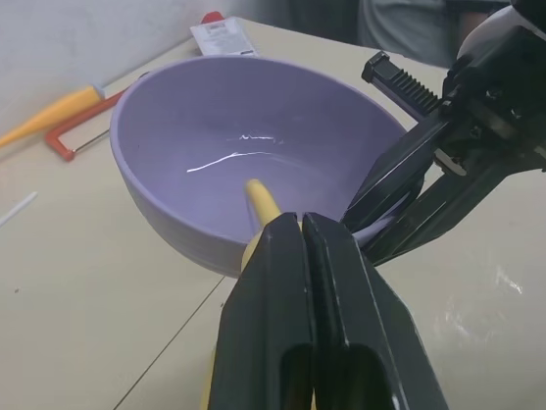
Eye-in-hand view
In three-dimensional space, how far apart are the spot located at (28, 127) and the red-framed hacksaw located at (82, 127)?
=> It comes to 0.070 m.
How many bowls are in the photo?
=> There is one bowl.
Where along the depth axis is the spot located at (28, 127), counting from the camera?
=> Depth: 0.545 m.
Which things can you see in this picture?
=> I can see a purple bowl, a yellow object held in dark gripper jaws, another black robot gripper, a red-framed saw, a tool with an orange-yellow handle and a pale tabletop.
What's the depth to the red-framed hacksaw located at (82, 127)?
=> It's roughly 0.573 m from the lens.
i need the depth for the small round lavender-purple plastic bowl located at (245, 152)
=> 0.216 m, roughly.
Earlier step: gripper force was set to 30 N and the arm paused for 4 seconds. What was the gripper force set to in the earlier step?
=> 30 N
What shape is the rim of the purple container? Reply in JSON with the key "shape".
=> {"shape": "round"}
